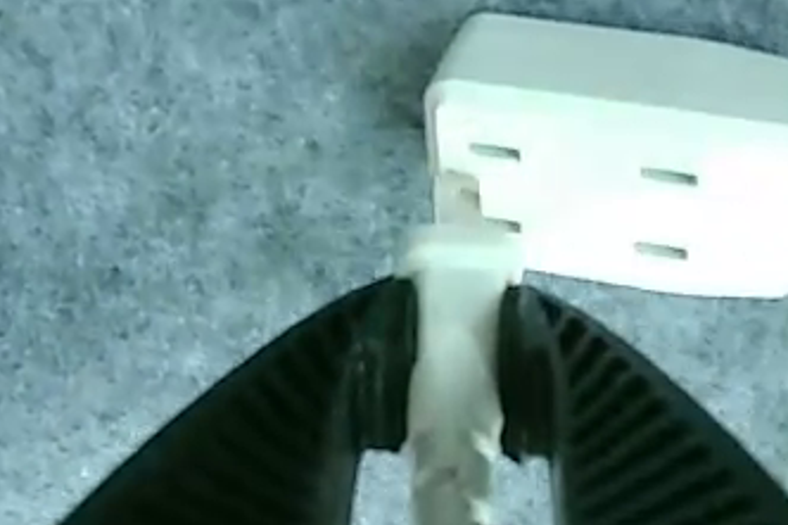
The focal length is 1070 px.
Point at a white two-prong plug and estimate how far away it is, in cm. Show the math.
Location: (452, 419)
Endpoints: (406, 413), (501, 421)
Size in the image = sqrt((501 - 406)**2 + (421 - 413)**2) = 95 px
Actual size ~ 1.1 cm
Distance = focal length * actual size / size in the image = 1070 * 1.1 / 95 = 12.4 cm
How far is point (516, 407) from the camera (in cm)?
12.0
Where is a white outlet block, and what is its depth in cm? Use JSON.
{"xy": [644, 169], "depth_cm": 13.1}
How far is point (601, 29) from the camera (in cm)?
13.8
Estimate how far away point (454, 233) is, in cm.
13.1
